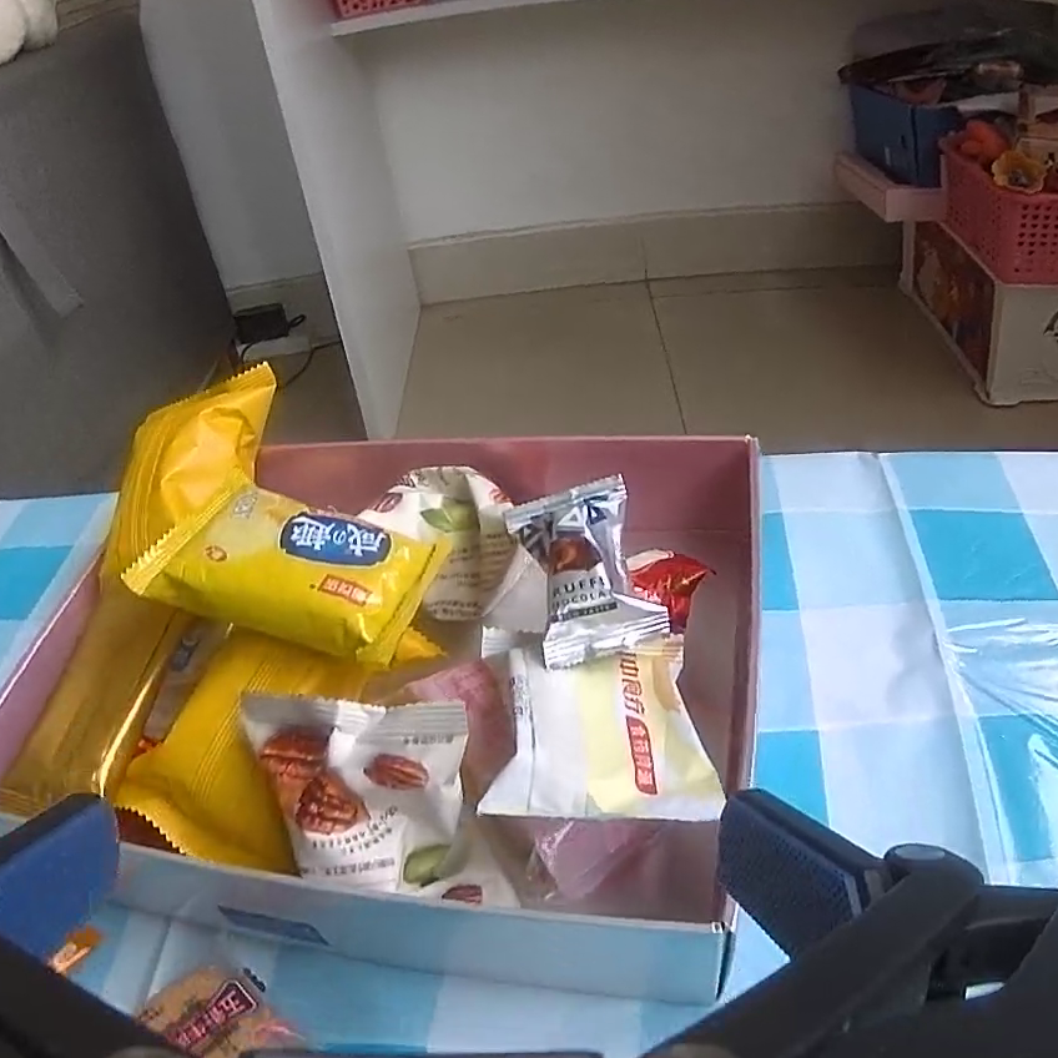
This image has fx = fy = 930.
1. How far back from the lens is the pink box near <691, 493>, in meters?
0.34
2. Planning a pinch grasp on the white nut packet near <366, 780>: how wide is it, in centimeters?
5
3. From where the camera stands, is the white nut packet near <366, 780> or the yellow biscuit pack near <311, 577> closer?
white nut packet
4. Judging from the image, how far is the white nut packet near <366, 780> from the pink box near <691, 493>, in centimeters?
18
